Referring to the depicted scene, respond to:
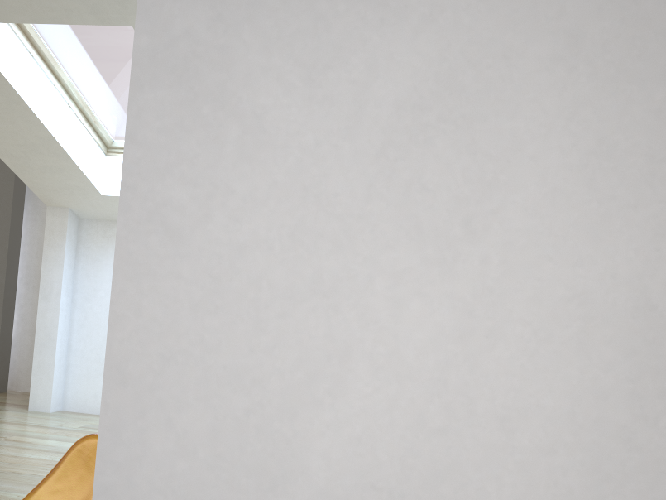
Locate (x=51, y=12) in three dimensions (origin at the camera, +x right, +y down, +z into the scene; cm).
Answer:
(-153, -128, 419)

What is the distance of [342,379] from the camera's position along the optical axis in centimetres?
26

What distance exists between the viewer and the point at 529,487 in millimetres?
248

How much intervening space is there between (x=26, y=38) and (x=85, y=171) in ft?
3.60

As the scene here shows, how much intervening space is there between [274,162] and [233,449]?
4.2 inches

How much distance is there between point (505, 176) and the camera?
261 mm

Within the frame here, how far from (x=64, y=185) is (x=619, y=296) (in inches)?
242

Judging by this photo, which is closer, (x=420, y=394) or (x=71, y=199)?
(x=420, y=394)

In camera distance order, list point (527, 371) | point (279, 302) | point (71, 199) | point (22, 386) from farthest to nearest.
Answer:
point (22, 386), point (71, 199), point (279, 302), point (527, 371)

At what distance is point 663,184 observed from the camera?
249 millimetres

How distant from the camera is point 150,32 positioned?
293 millimetres

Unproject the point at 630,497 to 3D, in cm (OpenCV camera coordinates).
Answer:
(10, 8, 24)

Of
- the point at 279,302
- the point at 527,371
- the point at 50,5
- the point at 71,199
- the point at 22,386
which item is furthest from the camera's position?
the point at 22,386

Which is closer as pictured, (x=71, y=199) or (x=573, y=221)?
(x=573, y=221)

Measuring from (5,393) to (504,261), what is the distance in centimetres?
767

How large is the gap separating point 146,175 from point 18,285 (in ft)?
25.5

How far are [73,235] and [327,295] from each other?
21.3 ft

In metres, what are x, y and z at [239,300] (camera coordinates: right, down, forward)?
(-0.03, 0.02, 0.28)

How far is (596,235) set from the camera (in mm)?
253

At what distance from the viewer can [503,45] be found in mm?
266

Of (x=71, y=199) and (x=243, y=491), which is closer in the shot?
(x=243, y=491)

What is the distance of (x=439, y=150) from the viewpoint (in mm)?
266

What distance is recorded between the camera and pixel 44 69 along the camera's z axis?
5172 millimetres
